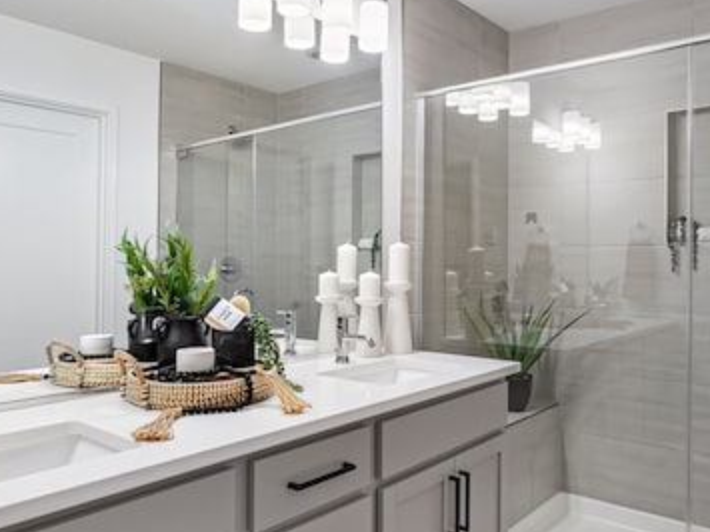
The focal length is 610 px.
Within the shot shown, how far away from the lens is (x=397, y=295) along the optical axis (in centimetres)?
235

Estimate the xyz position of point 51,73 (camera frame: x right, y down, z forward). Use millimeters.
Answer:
(-715, -452, 1538)

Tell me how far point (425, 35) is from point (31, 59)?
5.40 feet

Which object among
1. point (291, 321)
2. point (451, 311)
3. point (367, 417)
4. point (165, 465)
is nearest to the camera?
point (165, 465)

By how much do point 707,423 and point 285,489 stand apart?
6.14 feet

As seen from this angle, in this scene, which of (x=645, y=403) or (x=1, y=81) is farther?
(x=645, y=403)

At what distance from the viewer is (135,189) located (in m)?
1.67

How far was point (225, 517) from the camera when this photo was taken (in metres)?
1.13

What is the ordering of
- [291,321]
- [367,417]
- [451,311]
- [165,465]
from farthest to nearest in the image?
[451,311] > [291,321] > [367,417] > [165,465]

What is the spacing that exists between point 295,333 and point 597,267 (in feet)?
4.37

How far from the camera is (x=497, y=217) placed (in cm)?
276

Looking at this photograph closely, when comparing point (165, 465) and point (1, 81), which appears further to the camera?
point (1, 81)

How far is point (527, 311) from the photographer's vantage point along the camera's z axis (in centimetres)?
267

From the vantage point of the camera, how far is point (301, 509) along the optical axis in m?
1.28

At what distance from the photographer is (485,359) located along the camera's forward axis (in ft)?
7.87

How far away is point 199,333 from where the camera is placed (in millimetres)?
1625

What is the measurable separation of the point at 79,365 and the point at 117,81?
73 cm

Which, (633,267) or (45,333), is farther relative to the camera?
(633,267)

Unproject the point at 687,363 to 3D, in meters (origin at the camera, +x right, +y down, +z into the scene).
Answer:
(1.33, 0.39, 2.36)

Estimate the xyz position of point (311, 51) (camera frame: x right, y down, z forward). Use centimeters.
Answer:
(-15, -74, 221)

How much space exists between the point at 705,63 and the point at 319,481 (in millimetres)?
2067

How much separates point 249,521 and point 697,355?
192 centimetres

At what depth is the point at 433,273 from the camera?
8.51 ft
